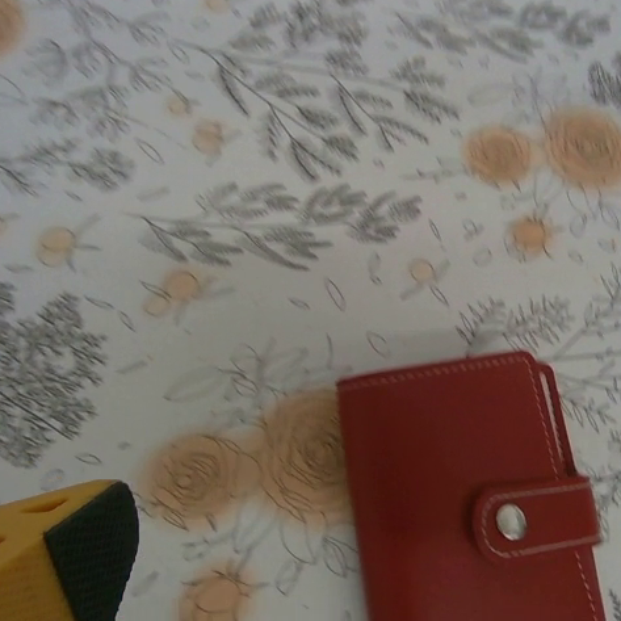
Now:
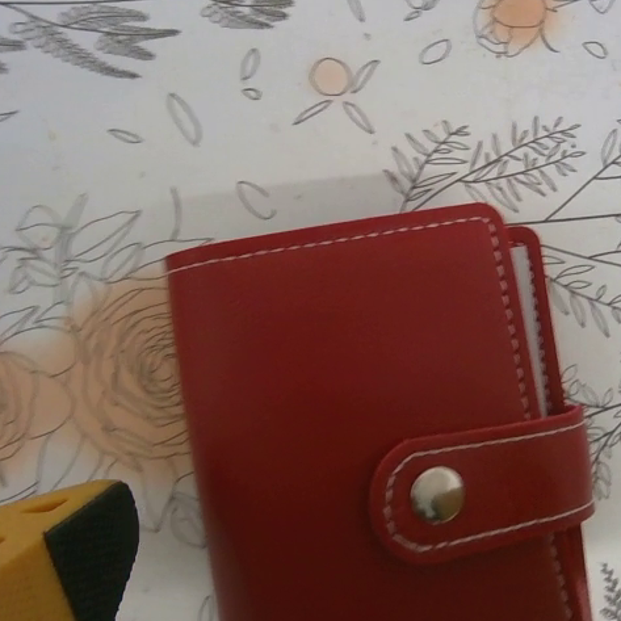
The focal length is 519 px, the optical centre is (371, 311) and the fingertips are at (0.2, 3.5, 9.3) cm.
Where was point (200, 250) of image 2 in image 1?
[359, 375]
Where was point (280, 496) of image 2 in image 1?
[418, 524]
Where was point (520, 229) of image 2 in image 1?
[542, 364]
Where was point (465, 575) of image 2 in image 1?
[529, 576]
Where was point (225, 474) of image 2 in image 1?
[381, 512]
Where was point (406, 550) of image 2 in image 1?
[495, 556]
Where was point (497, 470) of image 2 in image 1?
[542, 509]
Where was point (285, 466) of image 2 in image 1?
[421, 505]
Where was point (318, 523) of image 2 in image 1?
[441, 541]
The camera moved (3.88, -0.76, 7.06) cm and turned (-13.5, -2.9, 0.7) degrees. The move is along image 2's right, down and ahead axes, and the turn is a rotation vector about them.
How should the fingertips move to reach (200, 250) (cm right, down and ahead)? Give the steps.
Same point in image 1: (359, 375)
Lens distortion: small
Corrected for the turn = (359, 375) rotated by (13.5, 2.9, -0.7) degrees = (385, 252)
Parallax in x = 385 - 200 = 185 px
Pixels from centre = 385 - 371 = 14 px
Depth = (focal length * move right - pixels from centre * move ahead) / parallax = (519 * 3.88 - 14 * 7.06) / 185 = (2013.72 - 98.84) / 185 = 1914.88 / 185 = 10.4 cm
Right of the camera = (x - centre x) * depth / focal length = (200 - 371) * 10.4 / 519 = -3.4 cm
Down from the camera = (y - centre y) * depth / focal length = (250 - 311) * 10.4 / 519 = -1.2 cm
Offset = (right, down, depth) - fingertips = (-3.4, -1.2, 10.4) - (0.2, 3.5, 9.3) = (-3.6, -4.7, 1.1) cm
Would closing now pinch that exact spot? no
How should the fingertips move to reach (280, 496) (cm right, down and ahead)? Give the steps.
Same point in image 1: (418, 524)
Lens distortion: small
Corrected for the turn = (418, 524) rotated by (13.5, 2.9, -0.7) degrees = (443, 392)
Parallax in x = 443 - 280 = 163 px
Pixels from centre = 443 - 371 = 72 px
Depth = (focal length * move right - pixels from centre * move ahead) / parallax = (519 * 3.88 - 72 * 7.06) / 163 = (2013.72 - 508.32) / 163 = 1505.4 / 163 = 9.2 cm
Right of the camera = (x - centre x) * depth / focal length = (280 - 371) * 9.2 / 519 = -1.6 cm
Down from the camera = (y - centre y) * depth / focal length = (496 - 311) * 9.2 / 519 = 3.3 cm
Offset = (right, down, depth) - fingertips = (-1.6, 3.3, 9.2) - (0.2, 3.5, 9.3) = (-1.8, -0.2, -0.1) cm
Would closing now pinch that exact spot? yes
